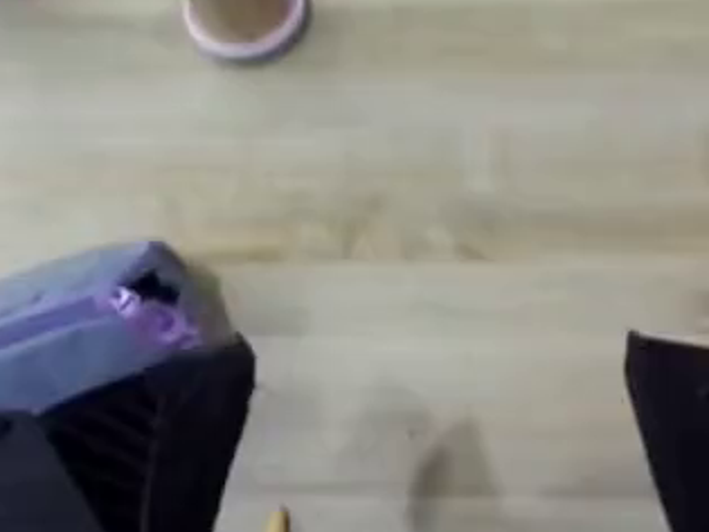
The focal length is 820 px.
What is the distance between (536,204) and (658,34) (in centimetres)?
14.1

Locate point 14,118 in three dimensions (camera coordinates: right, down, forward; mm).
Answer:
(-222, -97, 569)

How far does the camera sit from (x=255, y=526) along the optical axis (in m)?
0.460

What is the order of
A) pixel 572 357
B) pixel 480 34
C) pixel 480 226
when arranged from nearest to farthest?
pixel 572 357, pixel 480 226, pixel 480 34

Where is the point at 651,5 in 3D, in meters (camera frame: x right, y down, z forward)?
(0.193, -0.169, 0.523)

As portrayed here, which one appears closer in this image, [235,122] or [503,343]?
[503,343]

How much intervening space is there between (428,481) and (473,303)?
0.105 m

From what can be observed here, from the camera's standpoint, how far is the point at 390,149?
0.518 meters

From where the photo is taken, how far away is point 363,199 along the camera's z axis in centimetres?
51.0

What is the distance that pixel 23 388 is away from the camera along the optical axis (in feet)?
1.417

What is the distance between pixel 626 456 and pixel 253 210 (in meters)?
0.265

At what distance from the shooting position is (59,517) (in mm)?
124

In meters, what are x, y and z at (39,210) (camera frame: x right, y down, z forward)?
(-0.198, -0.035, 0.543)

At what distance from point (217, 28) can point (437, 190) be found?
0.569 feet

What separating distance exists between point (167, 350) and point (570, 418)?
22.1cm

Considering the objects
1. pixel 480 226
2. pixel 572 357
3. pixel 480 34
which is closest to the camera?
pixel 572 357

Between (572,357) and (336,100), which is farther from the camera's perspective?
(336,100)

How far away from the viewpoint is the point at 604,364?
17.86 inches

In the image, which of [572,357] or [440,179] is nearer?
[572,357]

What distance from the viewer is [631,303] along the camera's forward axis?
0.462 metres

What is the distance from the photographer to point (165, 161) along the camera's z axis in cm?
54.1

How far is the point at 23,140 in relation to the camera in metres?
0.563

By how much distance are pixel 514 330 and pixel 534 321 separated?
0.042 ft
